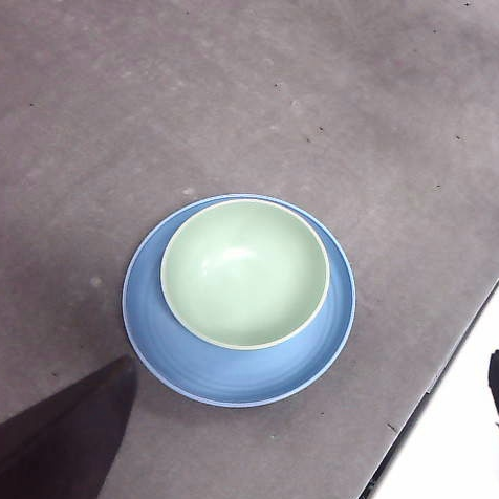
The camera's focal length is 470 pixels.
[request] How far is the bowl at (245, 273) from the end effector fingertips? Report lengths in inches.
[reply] 12.9 in
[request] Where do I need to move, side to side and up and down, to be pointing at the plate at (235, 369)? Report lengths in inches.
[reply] left: 2.7 in, down: 6.3 in
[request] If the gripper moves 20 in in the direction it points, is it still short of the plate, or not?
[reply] no
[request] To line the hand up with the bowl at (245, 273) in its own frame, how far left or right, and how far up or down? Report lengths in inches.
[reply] left: 2.6 in, down: 4.1 in
